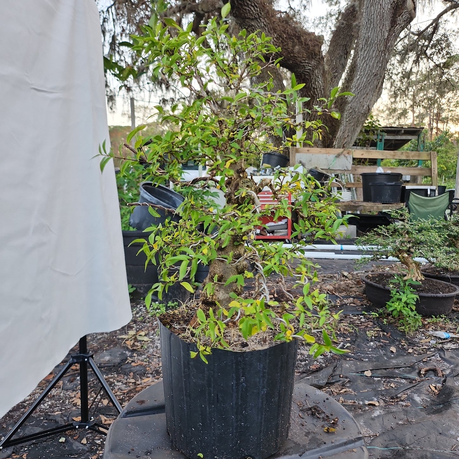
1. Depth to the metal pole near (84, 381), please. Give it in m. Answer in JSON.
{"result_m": 1.605}
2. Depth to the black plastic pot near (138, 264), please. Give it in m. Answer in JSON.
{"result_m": 2.818}
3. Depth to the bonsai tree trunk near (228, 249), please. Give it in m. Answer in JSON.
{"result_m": 1.402}
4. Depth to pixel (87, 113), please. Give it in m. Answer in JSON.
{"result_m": 1.476}
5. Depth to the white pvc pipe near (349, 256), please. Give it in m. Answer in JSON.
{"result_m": 3.812}
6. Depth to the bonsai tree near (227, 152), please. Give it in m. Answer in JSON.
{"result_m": 1.320}
